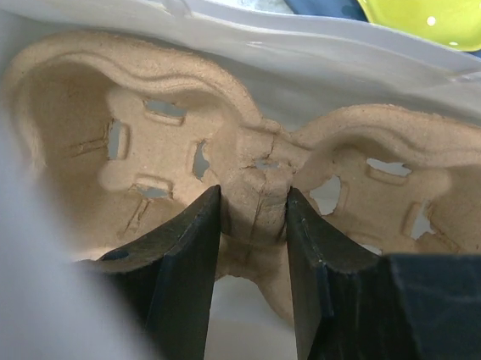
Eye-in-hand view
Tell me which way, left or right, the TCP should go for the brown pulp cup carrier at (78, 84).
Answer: left
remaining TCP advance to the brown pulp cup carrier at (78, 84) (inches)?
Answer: roughly 1.0 inches
